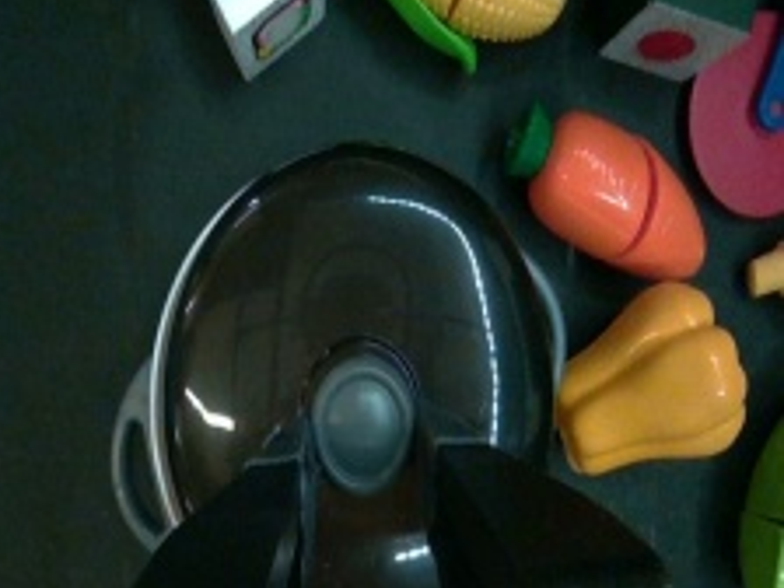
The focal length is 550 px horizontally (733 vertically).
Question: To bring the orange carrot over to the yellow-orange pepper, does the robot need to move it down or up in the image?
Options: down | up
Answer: down

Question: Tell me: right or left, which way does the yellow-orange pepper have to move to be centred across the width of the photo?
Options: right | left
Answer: left

